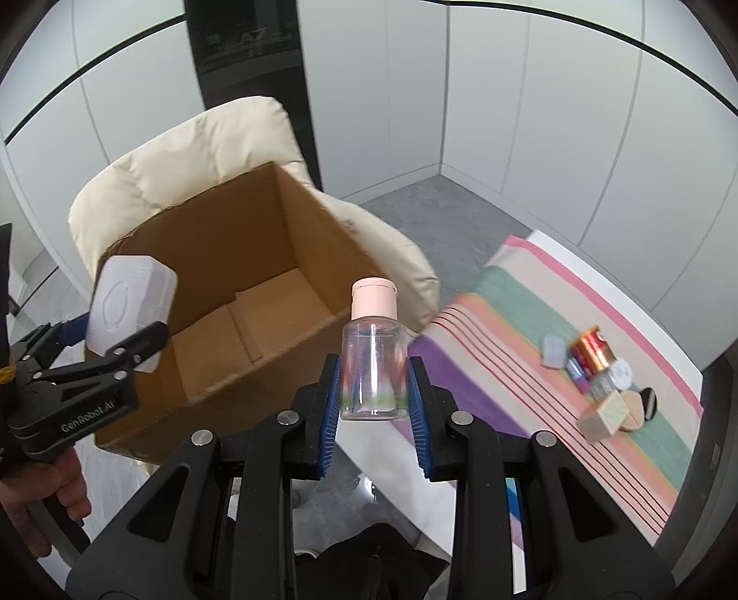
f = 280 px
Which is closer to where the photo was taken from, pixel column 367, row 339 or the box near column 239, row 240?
pixel column 367, row 339
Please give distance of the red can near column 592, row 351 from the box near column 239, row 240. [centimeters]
about 53.8cm
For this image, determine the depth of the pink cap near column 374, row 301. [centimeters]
about 12.2cm
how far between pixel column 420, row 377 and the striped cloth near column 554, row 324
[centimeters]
about 38.3cm
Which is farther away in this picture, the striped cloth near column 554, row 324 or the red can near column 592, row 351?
the striped cloth
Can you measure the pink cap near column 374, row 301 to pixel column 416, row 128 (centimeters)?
about 140.3cm
